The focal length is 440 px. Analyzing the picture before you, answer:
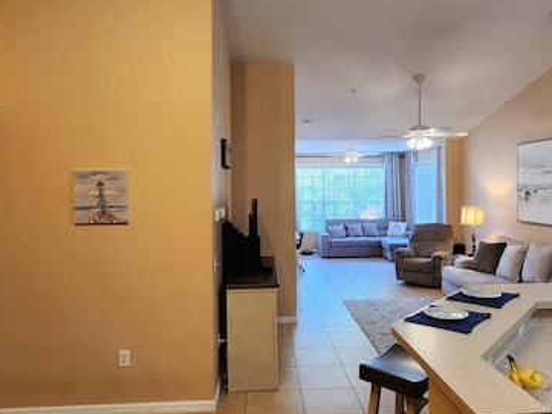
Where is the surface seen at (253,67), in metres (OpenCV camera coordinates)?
(-0.27, -1.64, 5.05)

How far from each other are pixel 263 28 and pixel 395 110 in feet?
10.6

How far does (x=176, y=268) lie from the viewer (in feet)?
10.1

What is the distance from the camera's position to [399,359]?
89.9 inches

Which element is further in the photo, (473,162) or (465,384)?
(473,162)

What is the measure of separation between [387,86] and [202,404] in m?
4.46

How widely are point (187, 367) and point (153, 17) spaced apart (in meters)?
2.43

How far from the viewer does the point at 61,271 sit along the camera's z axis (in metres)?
3.04

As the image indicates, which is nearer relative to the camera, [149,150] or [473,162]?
[149,150]

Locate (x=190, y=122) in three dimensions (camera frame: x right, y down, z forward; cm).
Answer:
(-59, -59, 302)

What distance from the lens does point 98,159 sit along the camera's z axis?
3.02 meters

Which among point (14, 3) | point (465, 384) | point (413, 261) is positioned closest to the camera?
point (465, 384)

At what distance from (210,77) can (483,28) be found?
3.04 metres

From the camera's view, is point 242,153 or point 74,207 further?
point 242,153

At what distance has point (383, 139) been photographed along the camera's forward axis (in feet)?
28.5

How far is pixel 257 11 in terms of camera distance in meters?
4.00

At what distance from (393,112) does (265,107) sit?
8.87ft

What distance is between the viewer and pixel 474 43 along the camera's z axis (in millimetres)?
4640

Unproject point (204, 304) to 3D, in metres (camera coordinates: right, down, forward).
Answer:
(-0.50, 0.67, 3.09)

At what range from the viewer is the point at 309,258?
1043 centimetres

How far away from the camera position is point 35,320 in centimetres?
305

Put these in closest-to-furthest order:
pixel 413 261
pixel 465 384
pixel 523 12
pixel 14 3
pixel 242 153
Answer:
pixel 465 384, pixel 14 3, pixel 523 12, pixel 242 153, pixel 413 261

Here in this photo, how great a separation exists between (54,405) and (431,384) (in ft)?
8.63
